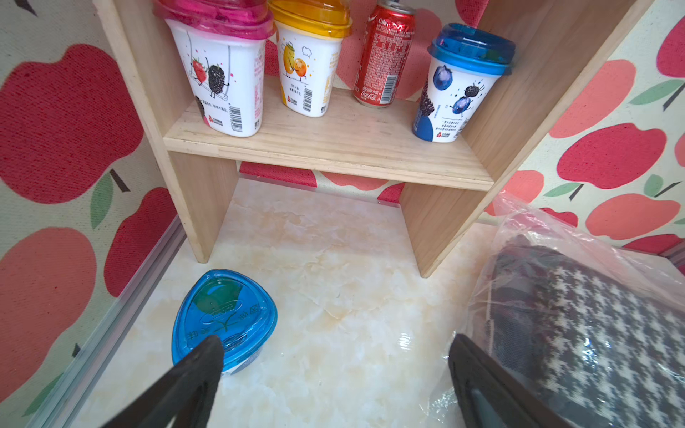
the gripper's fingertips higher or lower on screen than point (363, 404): Higher
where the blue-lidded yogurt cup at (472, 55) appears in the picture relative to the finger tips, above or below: Above
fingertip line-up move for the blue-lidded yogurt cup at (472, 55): Right: 139 mm, up: 110 mm
